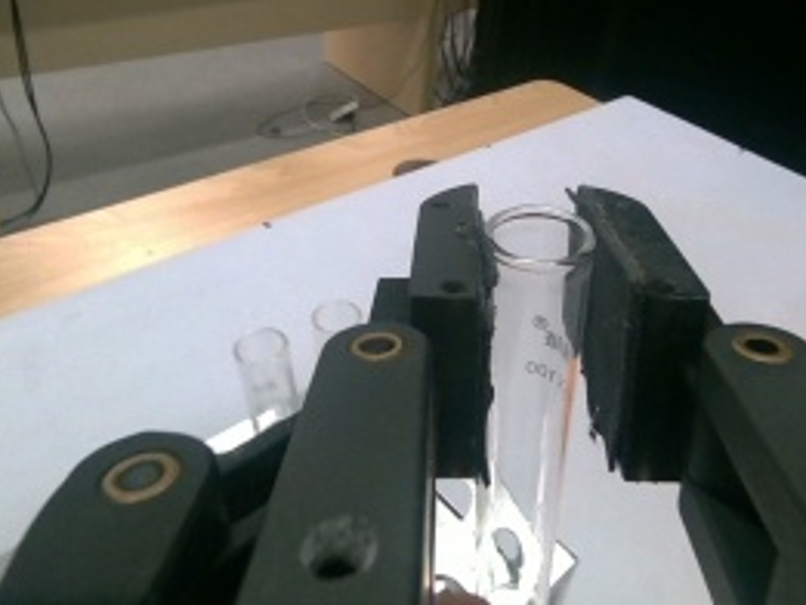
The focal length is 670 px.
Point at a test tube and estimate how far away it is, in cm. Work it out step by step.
Pixel: (260, 353)
Endpoints: (241, 384), (292, 371)
Size in pixels = √((292 - 241)² + (384 - 371)²) = 53 px
Real size ≈ 1.5 cm
Distance = focal length × real size / size in pixels = 670 × 1.5 / 53 = 19.0 cm
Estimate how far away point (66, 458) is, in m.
0.281
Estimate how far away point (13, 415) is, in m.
0.295
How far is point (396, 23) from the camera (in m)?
2.004
